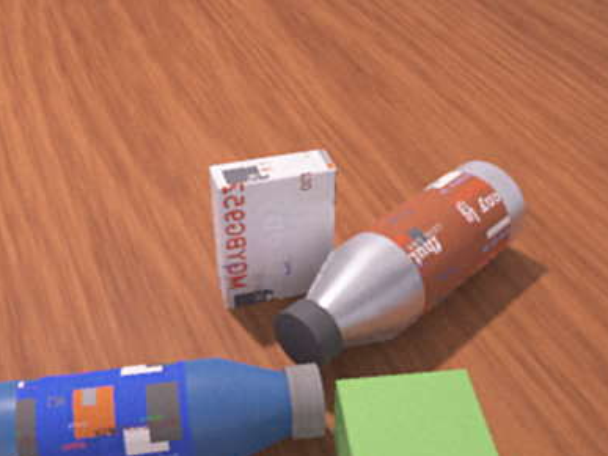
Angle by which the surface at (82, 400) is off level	11°
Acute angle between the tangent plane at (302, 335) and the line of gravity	1°
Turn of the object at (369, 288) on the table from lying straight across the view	46°
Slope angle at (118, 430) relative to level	45°
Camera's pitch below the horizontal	37°
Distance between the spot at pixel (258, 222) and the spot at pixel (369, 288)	0.06 metres
